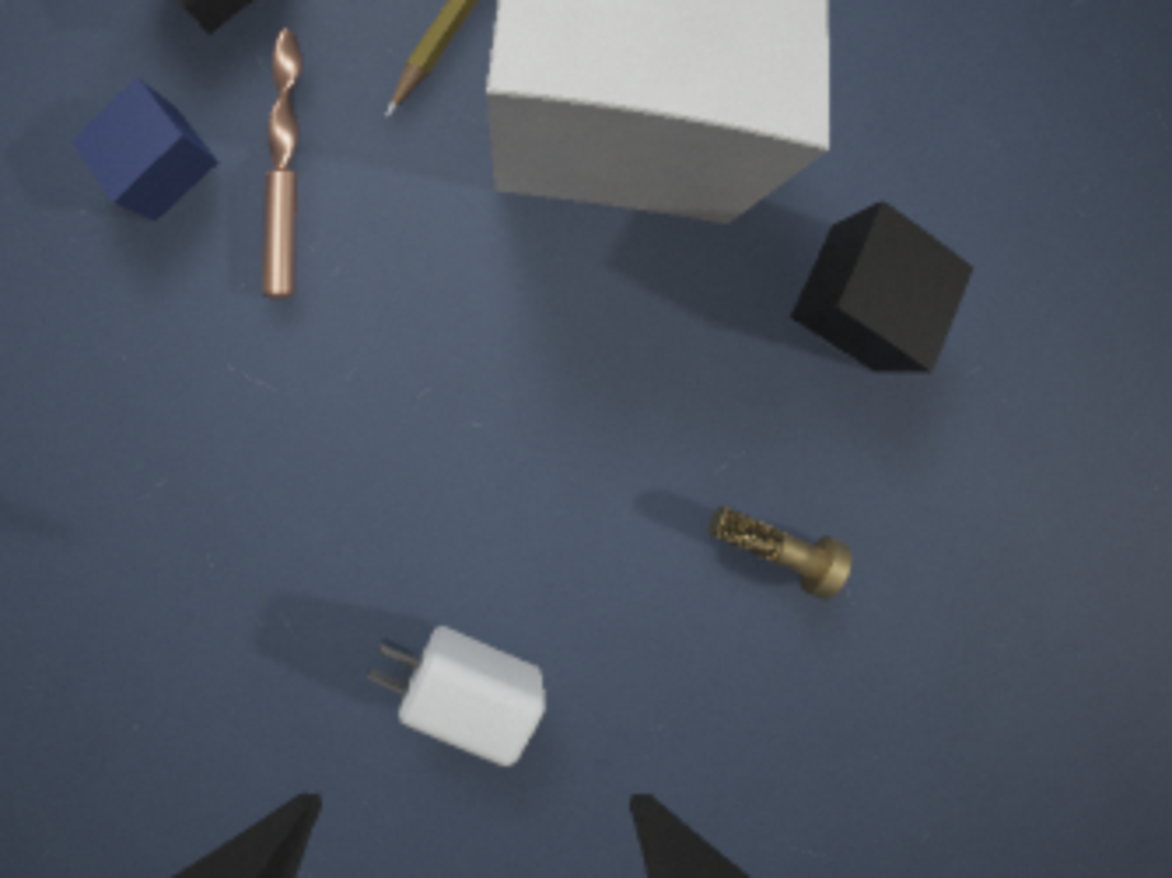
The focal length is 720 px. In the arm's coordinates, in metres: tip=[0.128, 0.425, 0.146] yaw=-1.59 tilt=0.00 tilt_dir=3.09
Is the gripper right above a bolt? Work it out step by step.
Bolt: pixel (778, 547)
Spot straight below the gripper: (489, 639)
Gap right in the image: about 0.104 m
Gap up in the image: about 0.036 m
Image right, in the arm's axes = (cos(yaw), sin(yaw)) = (cos(-1.59), sin(-1.59)) = (-0.019, -1.000)
Image up, in the arm's axes = (-sin(yaw), cos(yaw)) = (1.000, -0.019)
Move = gap right * image right + gap up * image up = 0.104 * (-0.019, -1.000) + 0.036 * (1.000, -0.019) = (0.034, -0.105) m
Target = tip + move = (0.128, 0.425) + (0.034, -0.105) = (0.162, 0.320) m
Distance to move = sqrt(0.034^2 + (-0.105)^2) = 0.110 m
Lined up (within 0.02 m)? 0.110 >= 0.02, so no
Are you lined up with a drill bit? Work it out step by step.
Drill bit: pixel (285, 180)
Spot straight below the gripper: (489, 639)
Gap right in the image: about -0.068 m
Gap up in the image: about 0.172 m
Image right, in the arm's axes = (cos(yaw), sin(yaw)) = (cos(-1.59), sin(-1.59)) = (-0.019, -1.000)
Image up, in the arm's axes = (-sin(yaw), cos(yaw)) = (1.000, -0.019)
Move = gap right * image right + gap up * image up = -0.068 * (-0.019, -1.000) + 0.172 * (1.000, -0.019) = (0.173, 0.065) m
Target = tip + move = (0.128, 0.425) + (0.173, 0.065) = (0.301, 0.490) m
Distance to move = sqrt(0.173^2 + 0.065^2) = 0.185 m
Lined up (within 0.02 m)? 0.185 >= 0.02, so no
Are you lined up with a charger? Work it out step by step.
Charger: pixel (467, 694)
Spot straight below the gripper: (489, 639)
Gap right in the image: about -0.006 m
Gap up in the image: about -0.005 m
Image right, in the arm's axes = (cos(yaw), sin(yaw)) = (cos(-1.59), sin(-1.59)) = (-0.019, -1.000)
Image up, in the arm's axes = (-sin(yaw), cos(yaw)) = (1.000, -0.019)
Move = gap right * image right + gap up * image up = -0.006 * (-0.019, -1.000) + (-0.005) * (1.000, -0.019) = (-0.005, 0.006) m
Target = tip + move = (0.128, 0.425) + (-0.005, 0.006) = (0.123, 0.431) m
Distance to move = sqrt((-0.005)^2 + 0.006^2) = 0.008 m
Lined up (within 0.02 m)? 0.008 < 0.02, so yes
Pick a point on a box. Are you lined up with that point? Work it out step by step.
Box: pixel (655, 57)
Spot straight below the gripper: (489, 639)
Gap right in the image: about 0.048 m
Gap up in the image: about 0.174 m
Image right, in the arm's axes = (cos(yaw), sin(yaw)) = (cos(-1.59), sin(-1.59)) = (-0.019, -1.000)
Image up, in the arm's axes = (-sin(yaw), cos(yaw)) = (1.000, -0.019)
Move = gap right * image right + gap up * image up = 0.048 * (-0.019, -1.000) + 0.174 * (1.000, -0.019) = (0.173, -0.051) m
Target = tip + move = (0.128, 0.425) + (0.173, -0.051) = (0.301, 0.374) m
Distance to move = sqrt(0.173^2 + (-0.051)^2) = 0.180 m
Lined up (within 0.02 m)? 0.180 >= 0.02, so no
